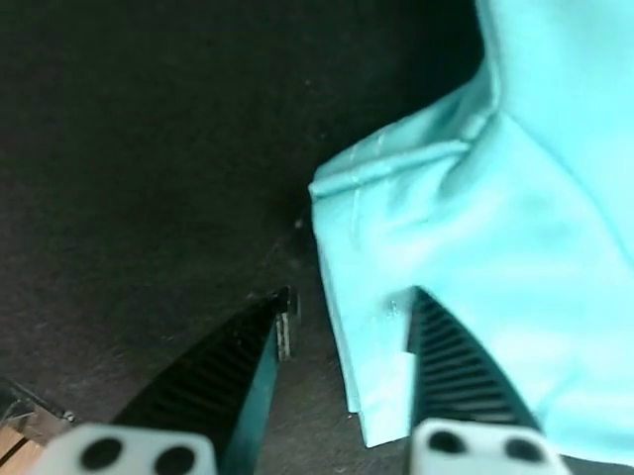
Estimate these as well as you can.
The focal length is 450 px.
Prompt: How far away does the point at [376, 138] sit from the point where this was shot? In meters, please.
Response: ~0.103 meters

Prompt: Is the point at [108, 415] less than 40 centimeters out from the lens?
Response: Yes

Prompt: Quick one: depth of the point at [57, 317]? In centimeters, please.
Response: ~15.7 centimeters

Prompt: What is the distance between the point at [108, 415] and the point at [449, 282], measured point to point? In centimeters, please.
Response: ~16.2 centimeters

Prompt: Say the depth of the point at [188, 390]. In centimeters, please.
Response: ~9.0 centimeters

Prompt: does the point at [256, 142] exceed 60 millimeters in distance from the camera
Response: Yes

